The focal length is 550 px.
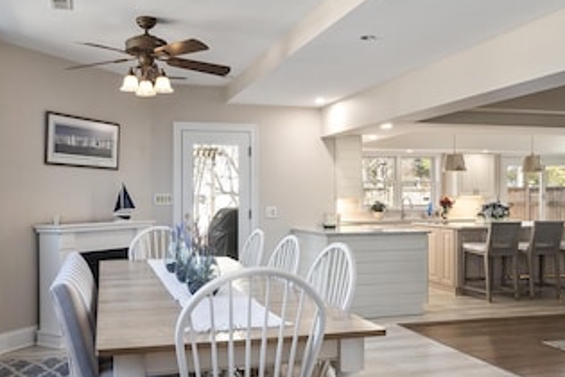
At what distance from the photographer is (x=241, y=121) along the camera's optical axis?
6.22 meters

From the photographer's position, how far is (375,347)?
15.0ft

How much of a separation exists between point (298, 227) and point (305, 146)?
967 millimetres

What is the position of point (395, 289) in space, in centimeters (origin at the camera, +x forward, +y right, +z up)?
(570, 114, -105)

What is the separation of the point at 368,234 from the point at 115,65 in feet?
9.85

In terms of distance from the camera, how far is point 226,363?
1823 mm

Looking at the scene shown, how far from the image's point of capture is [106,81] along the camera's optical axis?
540 cm

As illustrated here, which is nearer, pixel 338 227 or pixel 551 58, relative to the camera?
pixel 551 58

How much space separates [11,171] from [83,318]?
2712 mm

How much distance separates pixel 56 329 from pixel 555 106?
17.2 ft

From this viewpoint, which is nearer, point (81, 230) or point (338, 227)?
point (81, 230)

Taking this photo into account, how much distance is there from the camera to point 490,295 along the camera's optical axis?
684 centimetres

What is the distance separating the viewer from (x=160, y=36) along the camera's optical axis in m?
4.19

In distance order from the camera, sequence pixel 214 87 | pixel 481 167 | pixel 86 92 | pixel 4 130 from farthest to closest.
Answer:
1. pixel 481 167
2. pixel 214 87
3. pixel 86 92
4. pixel 4 130

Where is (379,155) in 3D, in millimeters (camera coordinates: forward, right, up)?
(9458, 1616, 559)

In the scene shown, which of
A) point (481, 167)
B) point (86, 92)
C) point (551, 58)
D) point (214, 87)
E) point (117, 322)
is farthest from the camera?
point (481, 167)

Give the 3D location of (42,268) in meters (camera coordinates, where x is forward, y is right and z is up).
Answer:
(4.48, -2.05, -0.68)

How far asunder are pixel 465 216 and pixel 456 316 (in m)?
4.11

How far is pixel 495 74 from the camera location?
376 centimetres

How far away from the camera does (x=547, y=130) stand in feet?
23.6

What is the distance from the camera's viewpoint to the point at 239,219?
20.2ft

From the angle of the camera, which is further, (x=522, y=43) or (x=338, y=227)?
(x=338, y=227)

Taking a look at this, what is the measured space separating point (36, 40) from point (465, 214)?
7.62 metres
